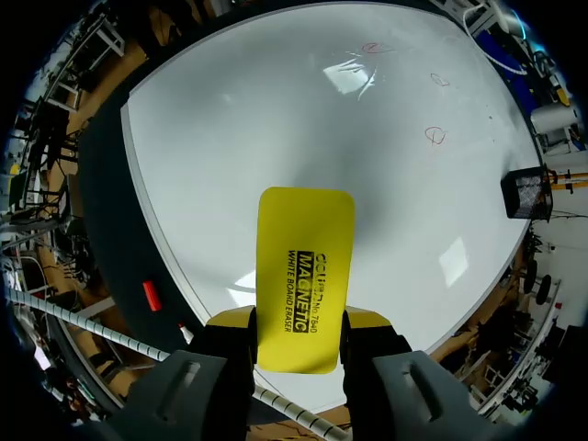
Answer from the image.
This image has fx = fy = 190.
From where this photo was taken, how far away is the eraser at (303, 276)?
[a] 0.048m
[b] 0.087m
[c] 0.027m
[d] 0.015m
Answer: [b]
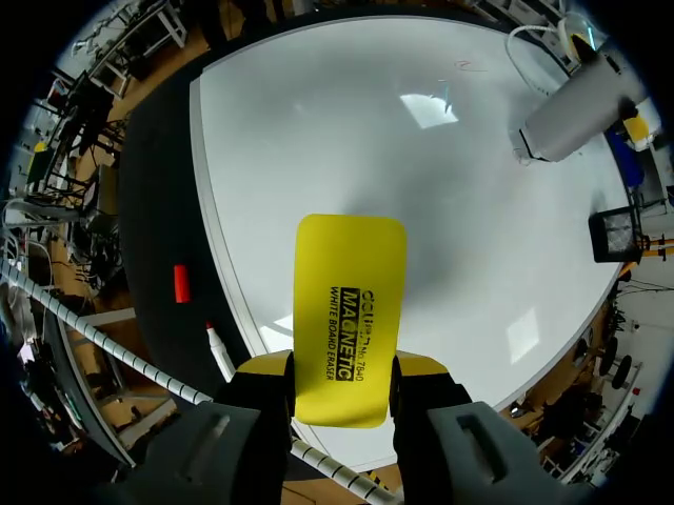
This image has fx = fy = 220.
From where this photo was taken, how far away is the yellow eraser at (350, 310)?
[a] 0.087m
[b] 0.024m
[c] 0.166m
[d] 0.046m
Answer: [a]
